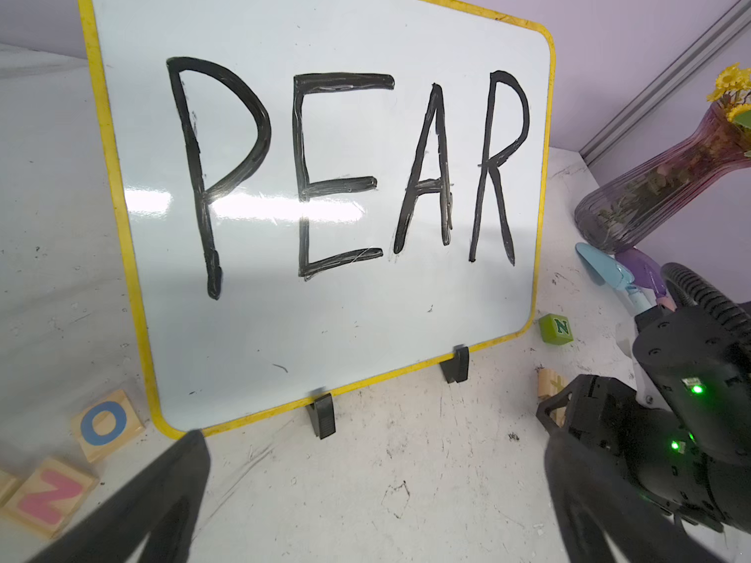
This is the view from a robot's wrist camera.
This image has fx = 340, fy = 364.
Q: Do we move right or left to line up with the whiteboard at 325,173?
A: Left
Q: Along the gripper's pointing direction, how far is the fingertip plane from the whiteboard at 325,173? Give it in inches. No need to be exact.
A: 7in
